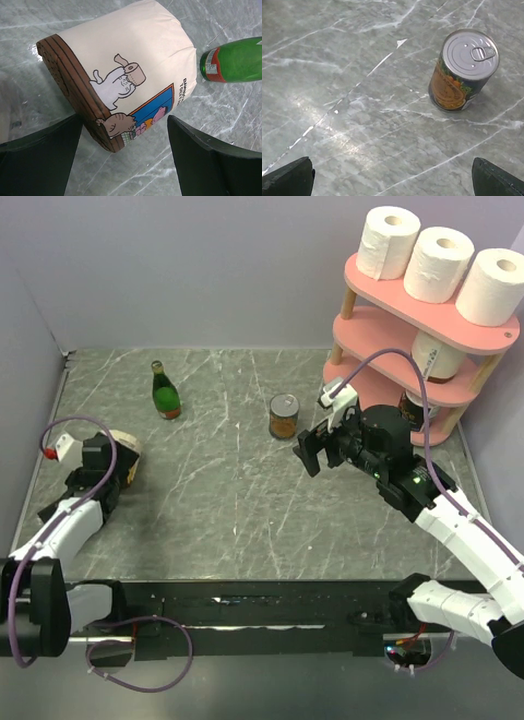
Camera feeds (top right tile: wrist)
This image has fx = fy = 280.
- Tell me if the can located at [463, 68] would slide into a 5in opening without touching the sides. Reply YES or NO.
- YES.
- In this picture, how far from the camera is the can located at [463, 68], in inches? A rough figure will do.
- 13in.
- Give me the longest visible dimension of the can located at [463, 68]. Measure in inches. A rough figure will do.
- 5in.
